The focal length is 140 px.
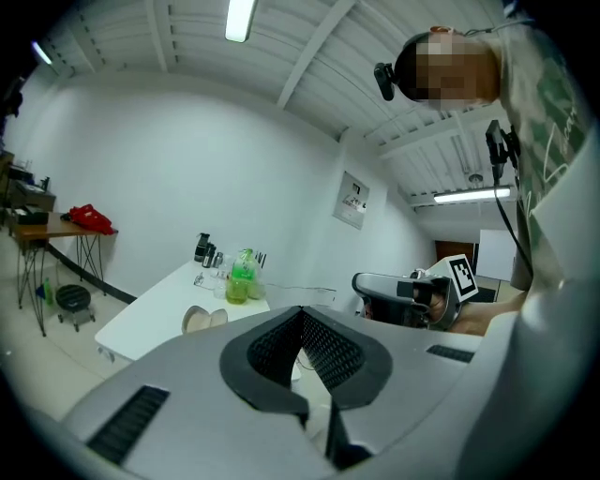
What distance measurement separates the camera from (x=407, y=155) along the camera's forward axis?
5.407 ft

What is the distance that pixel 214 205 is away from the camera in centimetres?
122.2

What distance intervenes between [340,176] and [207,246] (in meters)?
1.523

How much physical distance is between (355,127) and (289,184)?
130.6cm

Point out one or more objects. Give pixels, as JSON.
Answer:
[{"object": "glasses case", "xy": [204, 319]}]

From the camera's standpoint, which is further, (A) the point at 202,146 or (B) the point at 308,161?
(B) the point at 308,161

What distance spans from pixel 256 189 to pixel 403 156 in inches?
86.54

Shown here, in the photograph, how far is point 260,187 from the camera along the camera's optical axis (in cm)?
137.7

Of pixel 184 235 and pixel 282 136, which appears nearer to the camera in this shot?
pixel 184 235

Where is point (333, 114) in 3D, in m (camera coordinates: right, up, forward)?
(0.443, 1.640, 1.492)

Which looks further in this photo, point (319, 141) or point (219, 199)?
point (319, 141)

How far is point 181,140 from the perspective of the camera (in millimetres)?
1015

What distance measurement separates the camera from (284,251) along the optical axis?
1497 mm

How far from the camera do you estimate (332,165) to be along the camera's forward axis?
1.689 meters

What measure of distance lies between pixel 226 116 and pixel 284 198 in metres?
1.160

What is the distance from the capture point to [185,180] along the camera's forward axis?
3.574 ft

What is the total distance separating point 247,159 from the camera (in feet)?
4.290

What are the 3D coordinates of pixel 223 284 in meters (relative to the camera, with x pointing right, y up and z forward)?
(-0.389, -0.235, 0.658)
